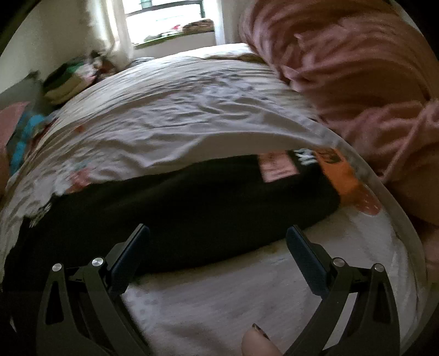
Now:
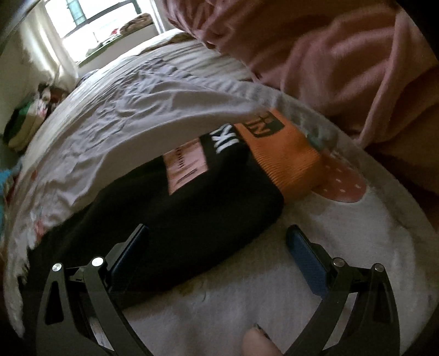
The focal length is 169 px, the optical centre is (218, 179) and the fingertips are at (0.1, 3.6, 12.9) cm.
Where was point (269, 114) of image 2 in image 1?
[332, 150]
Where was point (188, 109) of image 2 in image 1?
[276, 128]
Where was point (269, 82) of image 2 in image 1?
[334, 128]
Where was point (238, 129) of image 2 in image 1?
[316, 154]
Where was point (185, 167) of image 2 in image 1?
[276, 167]
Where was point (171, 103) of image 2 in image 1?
[262, 118]
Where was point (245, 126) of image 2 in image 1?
[319, 153]
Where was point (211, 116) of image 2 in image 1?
[294, 139]
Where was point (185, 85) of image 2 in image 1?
[270, 107]
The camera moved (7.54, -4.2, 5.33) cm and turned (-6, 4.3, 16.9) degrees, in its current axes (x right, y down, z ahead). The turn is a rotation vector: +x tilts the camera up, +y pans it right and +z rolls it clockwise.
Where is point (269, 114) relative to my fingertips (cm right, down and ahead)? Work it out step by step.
Match in image 1: (332, 150)
Lens distortion: too large to triangulate
Estimated depth ≈ 14.1 cm
Right of the camera ≈ 4.7 cm
Down from the camera ≈ -6.0 cm
From the fingertips = (right, down, depth) − fingertips = (4.7, -6.0, 14.1) − (0.1, 3.6, 12.9) = (4.6, -9.6, 1.2) cm
Would the fingertips close on that exact spot? no
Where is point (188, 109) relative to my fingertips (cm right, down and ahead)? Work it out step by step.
Match in image 1: (276, 128)
Lens distortion: too large to triangulate
Estimated depth ≈ 17.5 cm
Right of the camera ≈ -3.3 cm
Down from the camera ≈ -7.8 cm
From the fingertips = (right, down, depth) − fingertips = (-3.3, -7.8, 17.5) − (0.1, 3.6, 12.9) = (-3.4, -11.4, 4.6) cm
Would the fingertips close on that exact spot? no
